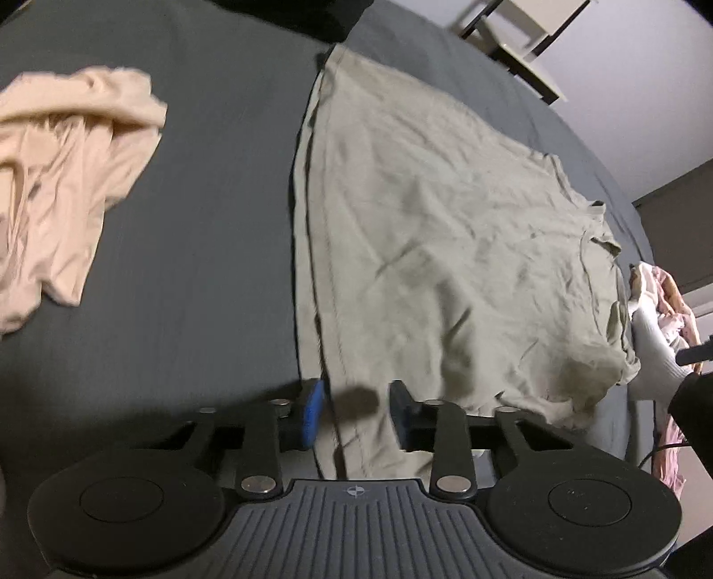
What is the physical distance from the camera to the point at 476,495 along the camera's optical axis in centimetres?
5.6

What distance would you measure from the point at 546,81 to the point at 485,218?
4.382ft

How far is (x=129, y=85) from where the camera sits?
12.8 cm

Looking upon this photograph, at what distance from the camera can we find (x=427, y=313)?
0.204 m

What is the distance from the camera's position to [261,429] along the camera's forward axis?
8.4 cm

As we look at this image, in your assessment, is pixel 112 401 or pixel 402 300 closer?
pixel 112 401

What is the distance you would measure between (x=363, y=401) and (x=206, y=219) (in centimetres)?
13.0

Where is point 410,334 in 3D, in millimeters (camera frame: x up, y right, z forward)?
(-14, 31, 195)

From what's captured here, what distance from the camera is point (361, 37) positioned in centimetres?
29.8

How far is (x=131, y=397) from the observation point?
0.405 feet

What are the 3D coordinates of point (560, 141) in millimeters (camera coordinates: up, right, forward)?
(321, 383, 487)

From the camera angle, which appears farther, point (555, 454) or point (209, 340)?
point (209, 340)

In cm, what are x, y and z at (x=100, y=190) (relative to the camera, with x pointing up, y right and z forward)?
(6.2, -13.3, 12.5)

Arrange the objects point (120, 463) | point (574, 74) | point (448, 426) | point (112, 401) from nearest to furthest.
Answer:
point (120, 463)
point (448, 426)
point (112, 401)
point (574, 74)

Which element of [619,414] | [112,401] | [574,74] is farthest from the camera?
[574,74]

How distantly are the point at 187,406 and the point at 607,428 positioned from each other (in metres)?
0.448

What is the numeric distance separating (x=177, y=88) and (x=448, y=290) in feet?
0.789

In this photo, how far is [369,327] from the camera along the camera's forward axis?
185 mm

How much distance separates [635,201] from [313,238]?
3.291m

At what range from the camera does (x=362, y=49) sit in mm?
290

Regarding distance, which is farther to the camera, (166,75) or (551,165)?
(551,165)

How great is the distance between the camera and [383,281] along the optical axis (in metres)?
0.197
